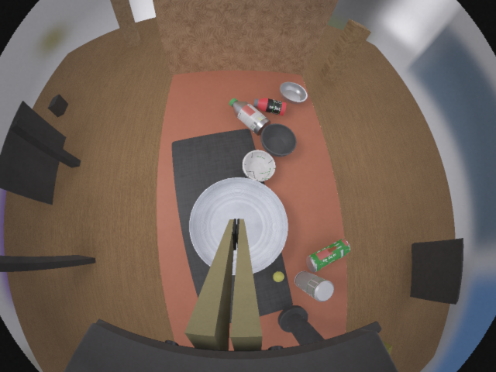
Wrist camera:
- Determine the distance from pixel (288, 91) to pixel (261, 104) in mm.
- 174 mm
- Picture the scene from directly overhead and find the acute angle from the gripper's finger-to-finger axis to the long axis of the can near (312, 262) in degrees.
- 16°
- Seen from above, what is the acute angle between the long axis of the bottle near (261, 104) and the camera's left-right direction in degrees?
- 9°
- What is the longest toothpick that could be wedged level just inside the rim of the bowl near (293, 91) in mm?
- 102 mm
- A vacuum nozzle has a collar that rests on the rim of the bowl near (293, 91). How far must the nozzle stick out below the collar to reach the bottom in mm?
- 28 mm
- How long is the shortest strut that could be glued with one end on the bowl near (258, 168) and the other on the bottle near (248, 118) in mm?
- 61 mm
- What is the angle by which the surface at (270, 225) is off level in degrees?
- 29°
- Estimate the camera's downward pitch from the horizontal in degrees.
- 74°
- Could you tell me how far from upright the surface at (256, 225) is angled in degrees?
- 90°
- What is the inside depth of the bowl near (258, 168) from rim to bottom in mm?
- 31 mm
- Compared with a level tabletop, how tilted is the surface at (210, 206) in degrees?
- 31°
